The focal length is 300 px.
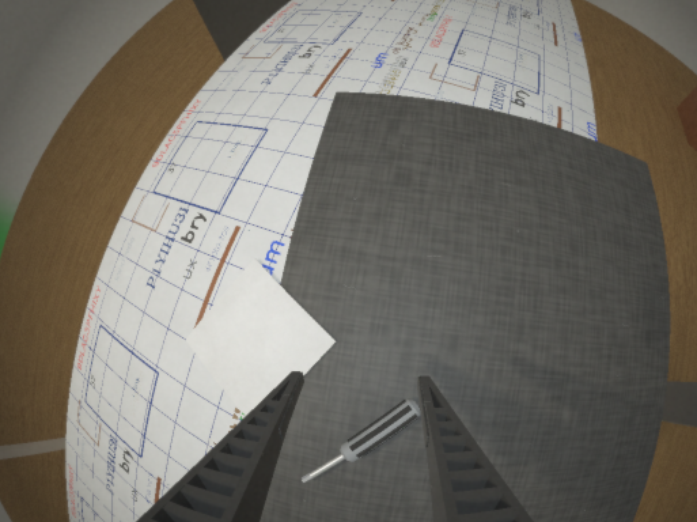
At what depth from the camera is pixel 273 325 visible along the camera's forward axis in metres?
0.25

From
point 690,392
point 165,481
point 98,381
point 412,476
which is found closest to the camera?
point 412,476

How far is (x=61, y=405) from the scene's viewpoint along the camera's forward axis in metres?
1.24

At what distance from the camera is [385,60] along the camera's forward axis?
1.114 ft

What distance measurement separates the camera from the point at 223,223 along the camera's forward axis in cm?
29.6

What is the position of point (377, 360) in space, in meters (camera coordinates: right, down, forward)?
(0.023, 0.081, 0.235)

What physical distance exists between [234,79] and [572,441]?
604 millimetres

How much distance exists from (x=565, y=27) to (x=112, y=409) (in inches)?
37.50

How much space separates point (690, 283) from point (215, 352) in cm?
222.2

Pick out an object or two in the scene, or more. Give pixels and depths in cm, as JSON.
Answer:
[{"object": "tile", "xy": [257, 337], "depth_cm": 25.1}, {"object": "screwdriver", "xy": [372, 435], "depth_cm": 20.1}]

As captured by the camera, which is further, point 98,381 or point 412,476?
point 98,381

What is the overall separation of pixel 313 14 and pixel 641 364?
2.272 feet

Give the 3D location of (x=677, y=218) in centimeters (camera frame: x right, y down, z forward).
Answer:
(201.7, -32.7, 103.3)

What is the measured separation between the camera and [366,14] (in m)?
0.39

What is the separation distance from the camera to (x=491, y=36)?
0.34 m

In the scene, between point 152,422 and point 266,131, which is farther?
point 266,131

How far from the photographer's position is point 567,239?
0.785 ft

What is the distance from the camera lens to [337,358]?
240mm
